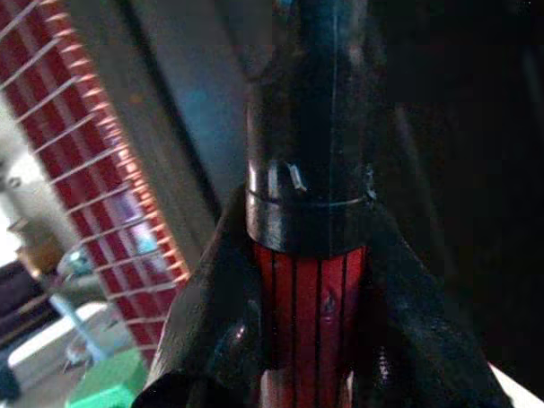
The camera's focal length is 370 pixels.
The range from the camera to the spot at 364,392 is 2.4 inches.
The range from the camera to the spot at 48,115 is 19.9 inches.
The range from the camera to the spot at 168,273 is 20.1 inches.
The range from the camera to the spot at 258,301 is 2.4 inches.
